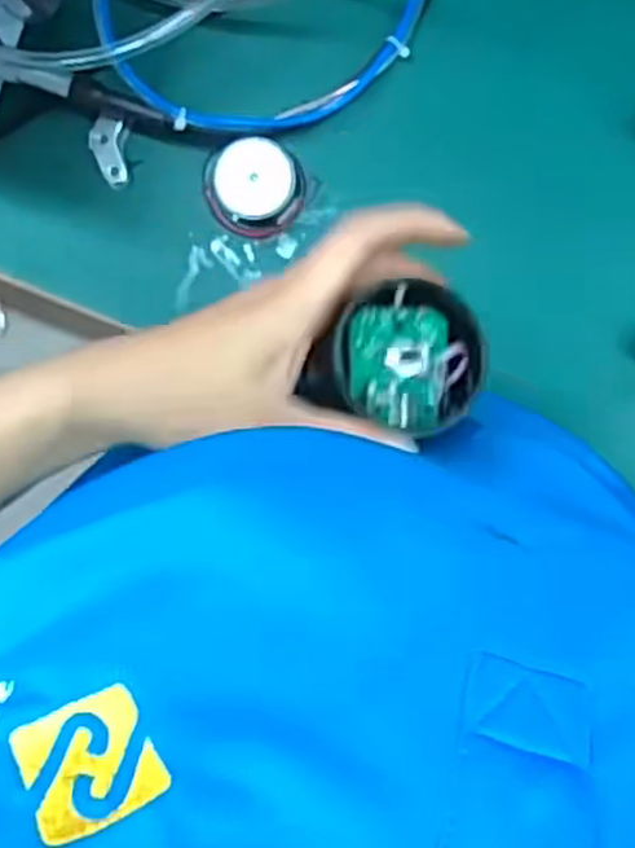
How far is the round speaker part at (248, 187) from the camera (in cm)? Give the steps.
Endpoints: (203, 187), (305, 187)
True size ≈ 5.6 cm
Apparent size = 305 - 203 = 102 px
Focal length ≈ 880 px
Depth = focal length * true size / apparent size = 880 * 5.6 / 102 = 48.3 cm
